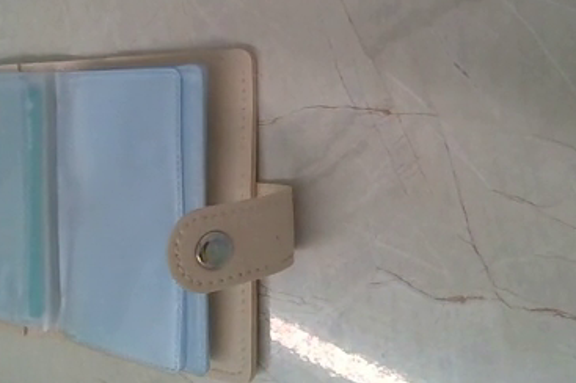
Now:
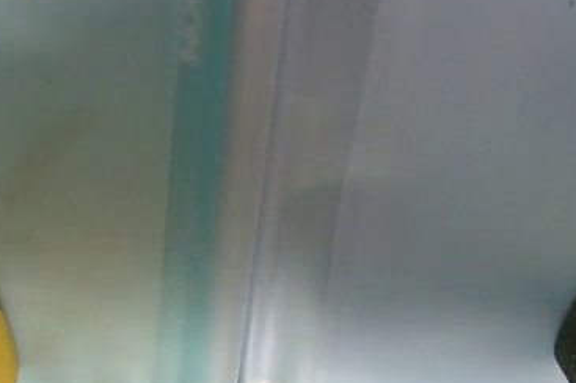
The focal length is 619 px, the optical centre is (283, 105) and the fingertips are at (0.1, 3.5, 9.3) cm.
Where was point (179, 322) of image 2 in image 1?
[29, 255]
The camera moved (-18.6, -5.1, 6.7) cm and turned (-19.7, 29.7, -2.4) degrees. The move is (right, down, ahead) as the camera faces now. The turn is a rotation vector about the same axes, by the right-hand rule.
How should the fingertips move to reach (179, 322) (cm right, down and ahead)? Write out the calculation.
In image 1: (29, 255)
Lens distortion: small
With the camera's turn undone = (29, 255) rotated by (19.7, -29.7, 2.4) degrees = (-498, 28)
Disparity in x = -498 - 179 = -677 px
Pixels from centre = -498 - 283 = -781 px
Depth = (focal length * move right - pixels from centre * move ahead) / disparity = (619 * (-18.6) - (-781) * 6.7) / (-677) = (-11513.4 - (-5232.7)) / (-677) = -6280.7 / (-677) = 9.3 cm
Right of the camera = (x - centre x) * depth / focal length = (179 - 283) * 9.3 / 619 = -1.6 cm
Down from the camera = (y - centre y) * depth / focal length = (322 - 105) * 9.3 / 619 = 3.3 cm
From the fingertips = (right, down, depth) - fingertips = (-1.6, 3.3, 9.3) - (0.1, 3.5, 9.3) = (-1.7, -0.2, 0.0) cm
Between the fingers? yes
